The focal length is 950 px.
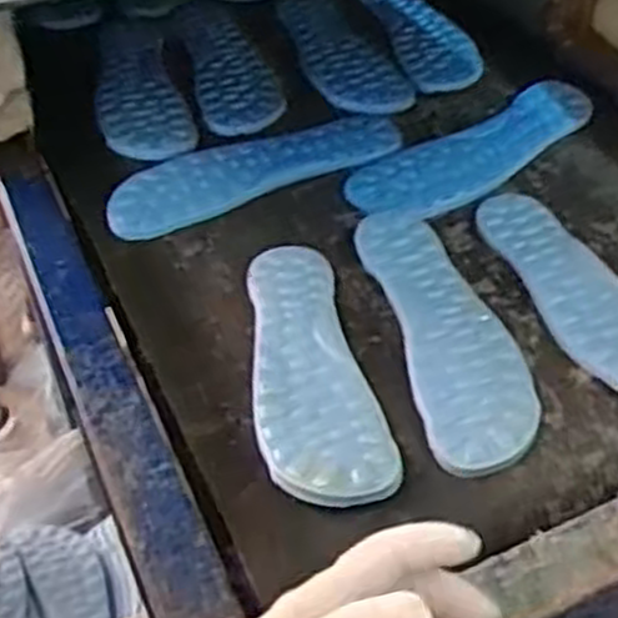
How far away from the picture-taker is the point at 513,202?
0.755m

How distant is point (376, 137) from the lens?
0.828 meters

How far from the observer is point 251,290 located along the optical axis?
697 millimetres

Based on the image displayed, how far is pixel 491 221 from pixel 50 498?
63.5 cm

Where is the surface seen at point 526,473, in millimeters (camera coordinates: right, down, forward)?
(133, 101, 584)

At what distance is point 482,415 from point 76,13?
659 millimetres

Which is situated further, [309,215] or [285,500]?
[309,215]

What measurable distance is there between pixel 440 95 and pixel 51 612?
2.180 ft

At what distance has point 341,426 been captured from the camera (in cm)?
59.2

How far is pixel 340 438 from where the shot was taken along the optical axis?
0.581 metres

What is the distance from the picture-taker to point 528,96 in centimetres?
86.4

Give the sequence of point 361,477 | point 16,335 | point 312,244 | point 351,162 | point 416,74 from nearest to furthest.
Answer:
point 361,477
point 312,244
point 351,162
point 416,74
point 16,335

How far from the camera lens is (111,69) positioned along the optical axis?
3.054ft

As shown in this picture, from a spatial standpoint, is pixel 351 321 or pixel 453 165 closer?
pixel 351 321

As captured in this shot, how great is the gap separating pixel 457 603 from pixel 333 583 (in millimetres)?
64

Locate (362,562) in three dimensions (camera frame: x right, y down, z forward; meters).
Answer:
(0.025, 0.116, 0.445)

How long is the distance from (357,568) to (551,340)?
279 millimetres

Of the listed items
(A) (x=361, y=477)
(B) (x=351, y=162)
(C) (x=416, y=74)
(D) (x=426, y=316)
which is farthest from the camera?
(C) (x=416, y=74)

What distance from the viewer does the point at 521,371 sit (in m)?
0.632

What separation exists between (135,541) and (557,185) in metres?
0.453

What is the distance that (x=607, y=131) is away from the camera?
0.826 meters

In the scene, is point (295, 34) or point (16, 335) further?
point (16, 335)

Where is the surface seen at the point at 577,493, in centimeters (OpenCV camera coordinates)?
(16.4, 11.2, 58.1)
